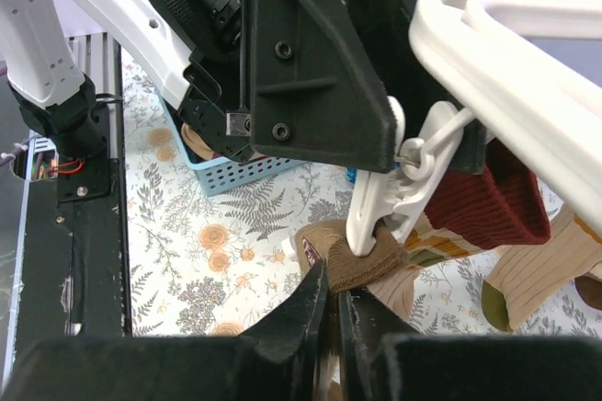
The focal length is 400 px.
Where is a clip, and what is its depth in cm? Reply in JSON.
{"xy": [391, 195], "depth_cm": 11.5}
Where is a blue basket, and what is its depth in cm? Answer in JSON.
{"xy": [222, 174], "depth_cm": 56.4}
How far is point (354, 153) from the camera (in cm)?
10.9
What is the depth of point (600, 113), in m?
0.067
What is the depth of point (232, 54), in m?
0.256
